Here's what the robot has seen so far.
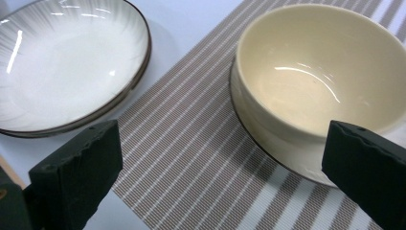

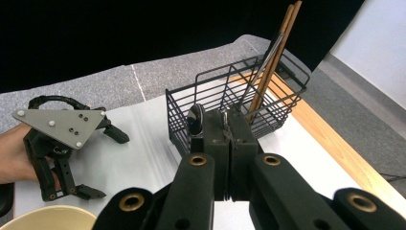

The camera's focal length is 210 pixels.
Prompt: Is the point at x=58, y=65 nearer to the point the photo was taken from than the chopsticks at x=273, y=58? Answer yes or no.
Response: no

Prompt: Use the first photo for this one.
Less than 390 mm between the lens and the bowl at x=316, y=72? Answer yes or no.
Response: yes

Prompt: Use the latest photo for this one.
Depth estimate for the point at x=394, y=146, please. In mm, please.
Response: 1244

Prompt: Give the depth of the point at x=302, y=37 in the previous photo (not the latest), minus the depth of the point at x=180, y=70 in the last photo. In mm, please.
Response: -1282

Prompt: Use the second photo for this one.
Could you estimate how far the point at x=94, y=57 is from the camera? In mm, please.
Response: 1023

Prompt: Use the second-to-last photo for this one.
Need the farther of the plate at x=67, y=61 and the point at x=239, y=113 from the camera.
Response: plate at x=67, y=61

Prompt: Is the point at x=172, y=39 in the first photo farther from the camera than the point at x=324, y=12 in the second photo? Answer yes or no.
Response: no

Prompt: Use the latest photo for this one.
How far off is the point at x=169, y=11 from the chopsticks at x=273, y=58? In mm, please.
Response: 861

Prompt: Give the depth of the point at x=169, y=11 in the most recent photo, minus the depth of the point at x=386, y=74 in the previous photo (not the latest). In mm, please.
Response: 875

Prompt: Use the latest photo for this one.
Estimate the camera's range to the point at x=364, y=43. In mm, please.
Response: 1436

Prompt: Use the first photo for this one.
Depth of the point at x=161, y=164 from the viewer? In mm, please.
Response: 191

